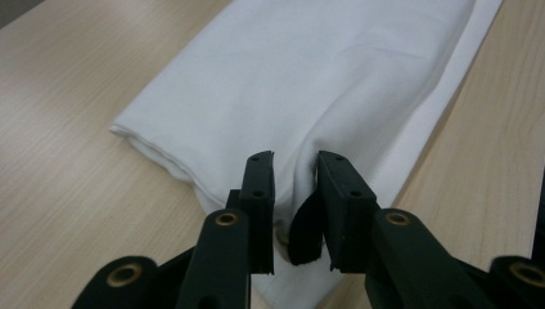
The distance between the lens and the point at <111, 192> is 20.3 cm.
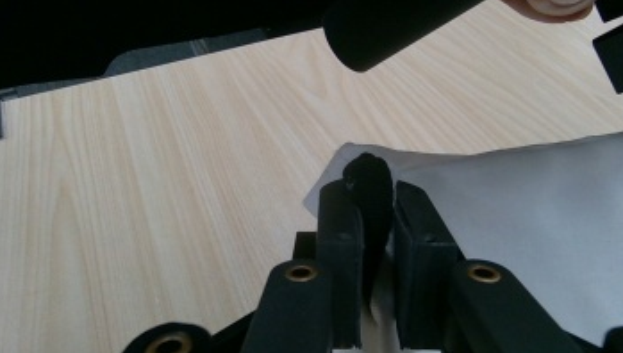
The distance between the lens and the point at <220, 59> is 30.5 cm.
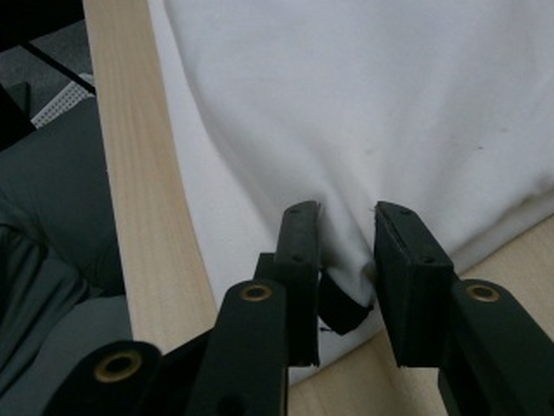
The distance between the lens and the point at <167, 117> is 21.6 cm.
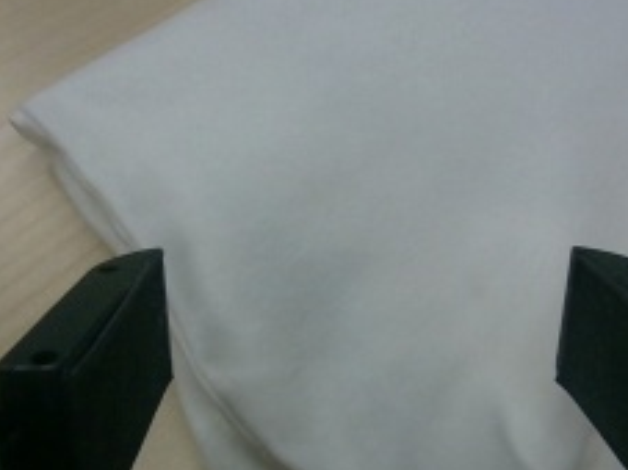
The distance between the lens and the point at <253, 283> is 15.5 cm.
